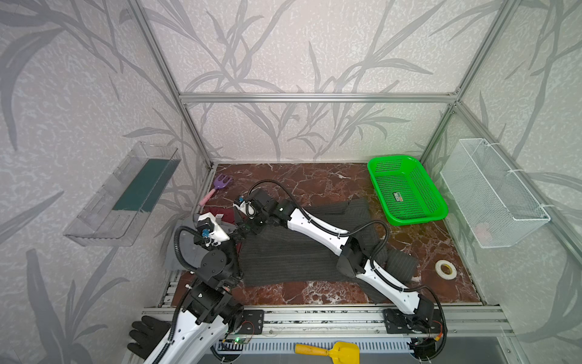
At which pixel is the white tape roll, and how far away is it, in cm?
(440, 263), 88.4 cm
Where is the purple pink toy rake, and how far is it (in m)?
(219, 183), 1.147 m
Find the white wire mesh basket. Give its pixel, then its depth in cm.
(497, 214), 77.9 cm
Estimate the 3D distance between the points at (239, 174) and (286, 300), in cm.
67.9
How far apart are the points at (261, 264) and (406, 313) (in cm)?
52.8
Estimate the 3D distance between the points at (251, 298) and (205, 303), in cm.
32.4
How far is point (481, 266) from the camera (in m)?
0.874
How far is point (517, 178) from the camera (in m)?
0.687
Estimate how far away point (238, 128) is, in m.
1.124
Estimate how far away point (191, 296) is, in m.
0.528
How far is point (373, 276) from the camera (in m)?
0.652
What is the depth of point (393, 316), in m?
0.762
